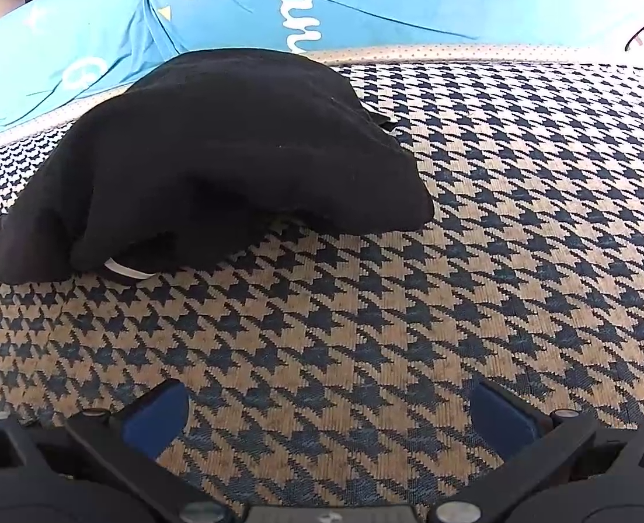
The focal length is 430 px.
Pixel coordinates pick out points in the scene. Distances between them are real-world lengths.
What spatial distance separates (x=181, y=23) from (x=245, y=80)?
12.16 inches

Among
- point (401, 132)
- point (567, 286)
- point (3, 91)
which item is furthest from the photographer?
point (3, 91)

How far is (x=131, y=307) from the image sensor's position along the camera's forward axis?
0.244 meters

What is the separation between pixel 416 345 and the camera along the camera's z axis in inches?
7.88

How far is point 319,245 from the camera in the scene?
258 mm

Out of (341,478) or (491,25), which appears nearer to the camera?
(341,478)

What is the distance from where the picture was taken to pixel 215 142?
17.6cm

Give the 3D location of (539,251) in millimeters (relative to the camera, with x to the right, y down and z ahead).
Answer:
(125, -7, 229)

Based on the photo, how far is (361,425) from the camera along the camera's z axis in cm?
17.6

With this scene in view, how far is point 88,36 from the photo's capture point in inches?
17.32

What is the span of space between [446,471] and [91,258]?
21.0 centimetres

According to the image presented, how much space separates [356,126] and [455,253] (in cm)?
9.0

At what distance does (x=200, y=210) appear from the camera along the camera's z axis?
19.3cm

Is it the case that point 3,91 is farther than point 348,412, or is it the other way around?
point 3,91

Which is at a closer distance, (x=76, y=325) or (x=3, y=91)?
(x=76, y=325)

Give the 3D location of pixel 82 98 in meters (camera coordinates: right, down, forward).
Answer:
(-0.312, -0.215, 0.479)

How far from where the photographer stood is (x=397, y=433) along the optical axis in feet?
0.559

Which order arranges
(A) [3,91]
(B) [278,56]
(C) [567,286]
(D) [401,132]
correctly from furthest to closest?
(A) [3,91]
(D) [401,132]
(B) [278,56]
(C) [567,286]

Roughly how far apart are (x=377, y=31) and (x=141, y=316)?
0.383 metres

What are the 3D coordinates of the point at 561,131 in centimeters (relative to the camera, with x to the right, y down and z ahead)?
(19.4, -10.9, 30.5)

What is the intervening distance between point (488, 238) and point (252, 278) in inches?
5.51

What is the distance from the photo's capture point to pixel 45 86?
1.546 ft

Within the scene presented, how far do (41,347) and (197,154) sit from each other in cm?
17.2
